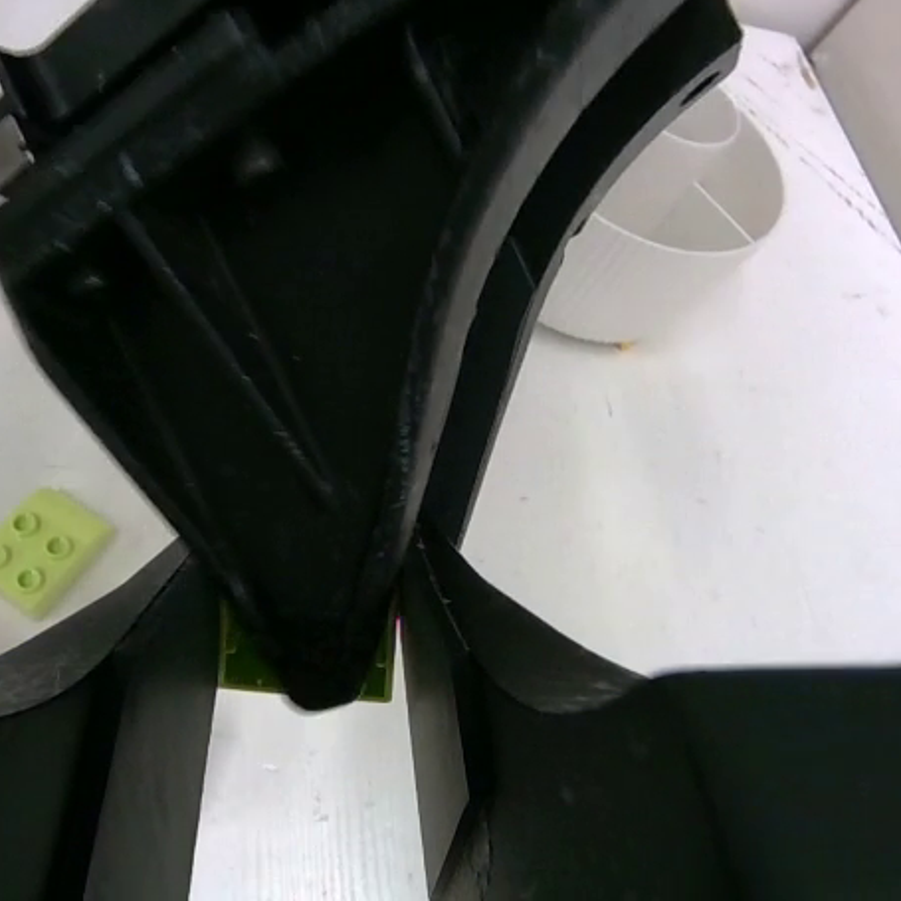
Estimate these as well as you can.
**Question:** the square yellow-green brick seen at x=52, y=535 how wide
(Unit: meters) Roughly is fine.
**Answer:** Around 0.05 m.

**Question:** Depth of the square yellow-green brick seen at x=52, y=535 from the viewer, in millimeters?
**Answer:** Around 301 mm.

